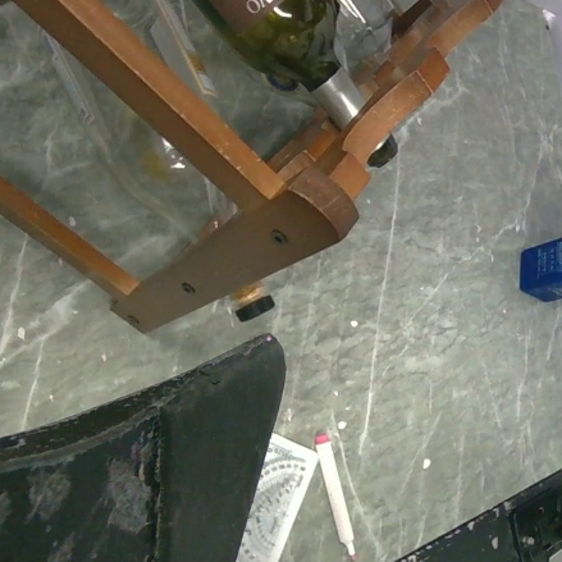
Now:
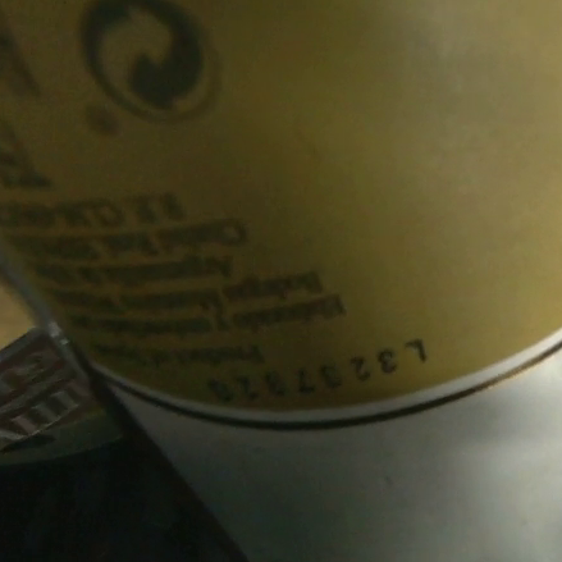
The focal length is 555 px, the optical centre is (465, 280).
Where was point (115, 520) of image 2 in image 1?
on the gripper
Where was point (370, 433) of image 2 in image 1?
out of view
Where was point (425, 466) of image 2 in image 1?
out of view
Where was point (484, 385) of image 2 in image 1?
out of view
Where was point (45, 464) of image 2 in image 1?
on the gripper
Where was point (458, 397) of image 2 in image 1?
out of view
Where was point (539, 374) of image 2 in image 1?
out of view
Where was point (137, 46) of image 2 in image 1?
out of view
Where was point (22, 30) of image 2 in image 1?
out of view
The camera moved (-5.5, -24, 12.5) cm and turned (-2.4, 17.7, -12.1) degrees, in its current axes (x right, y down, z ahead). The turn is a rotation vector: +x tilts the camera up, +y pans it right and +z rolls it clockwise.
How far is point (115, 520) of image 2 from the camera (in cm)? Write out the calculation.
Same point in image 1: it moves with the camera, so can't triangulate
Estimated depth ~ 7.1 cm
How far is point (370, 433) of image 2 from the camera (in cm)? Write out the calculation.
Same point in image 1: out of view, so can't triangulate
Estimated depth ~ 6.3 cm
